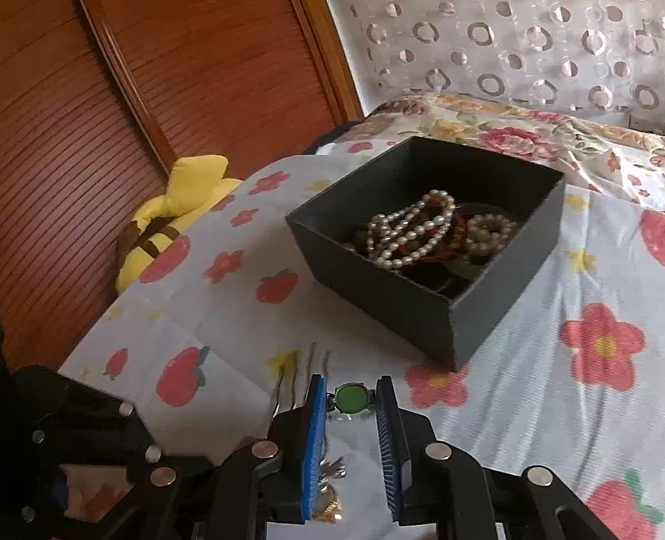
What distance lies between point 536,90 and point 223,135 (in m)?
1.648

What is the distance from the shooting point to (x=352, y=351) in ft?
0.617

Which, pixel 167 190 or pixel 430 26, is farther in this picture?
pixel 430 26

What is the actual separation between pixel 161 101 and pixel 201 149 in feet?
0.624

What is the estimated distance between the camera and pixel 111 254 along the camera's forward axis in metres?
0.725

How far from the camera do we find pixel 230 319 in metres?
0.245

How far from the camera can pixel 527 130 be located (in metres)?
0.893

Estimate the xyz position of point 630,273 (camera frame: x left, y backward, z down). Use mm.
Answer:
(-195, -154, -4)

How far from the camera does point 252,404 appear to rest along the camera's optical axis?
0.598ft

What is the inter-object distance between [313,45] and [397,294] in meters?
1.239

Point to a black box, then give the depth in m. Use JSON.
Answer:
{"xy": [461, 318], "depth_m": 0.126}

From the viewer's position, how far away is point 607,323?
140mm

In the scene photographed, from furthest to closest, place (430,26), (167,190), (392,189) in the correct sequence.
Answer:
(430,26)
(167,190)
(392,189)

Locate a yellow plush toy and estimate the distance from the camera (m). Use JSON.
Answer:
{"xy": [174, 210], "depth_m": 0.643}

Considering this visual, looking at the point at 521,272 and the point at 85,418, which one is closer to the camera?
the point at 85,418

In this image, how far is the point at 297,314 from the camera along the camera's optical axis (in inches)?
8.84

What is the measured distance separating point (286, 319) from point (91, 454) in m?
0.153

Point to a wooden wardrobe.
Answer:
(82,102)

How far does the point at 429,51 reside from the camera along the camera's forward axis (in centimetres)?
161.7

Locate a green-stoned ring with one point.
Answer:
[351,399]

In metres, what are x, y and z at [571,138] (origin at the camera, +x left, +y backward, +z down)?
(-0.730, -0.785, -0.438)
